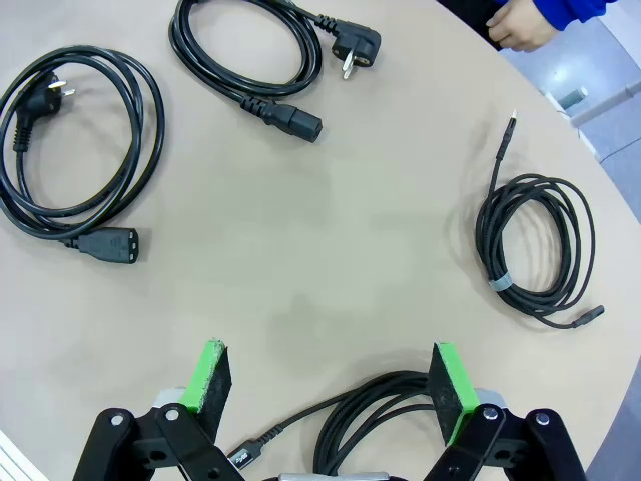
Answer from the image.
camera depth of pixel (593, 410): 29.0 centimeters
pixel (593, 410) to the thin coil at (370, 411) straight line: 27.2 centimeters
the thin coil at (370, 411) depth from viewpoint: 24.9 centimeters
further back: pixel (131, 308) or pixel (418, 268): pixel (418, 268)
